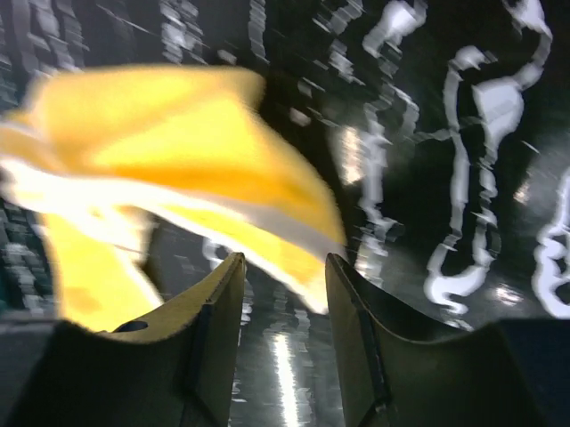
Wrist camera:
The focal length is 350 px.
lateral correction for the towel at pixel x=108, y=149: left
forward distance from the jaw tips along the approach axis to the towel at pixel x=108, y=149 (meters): 0.06
